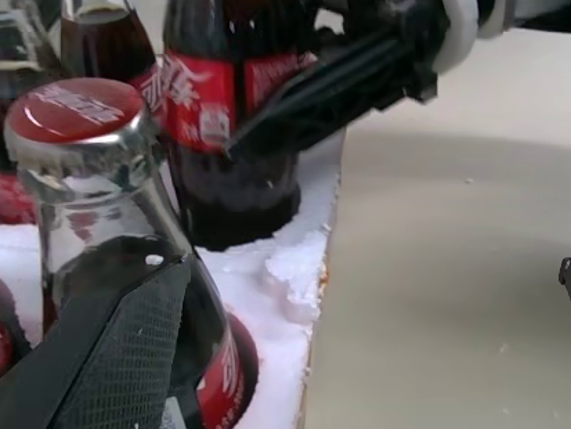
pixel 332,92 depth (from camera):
0.204 m
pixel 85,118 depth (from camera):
0.116 m
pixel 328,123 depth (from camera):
0.210 m
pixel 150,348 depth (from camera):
0.084 m
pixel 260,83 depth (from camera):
0.200 m
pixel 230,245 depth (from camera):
0.224 m
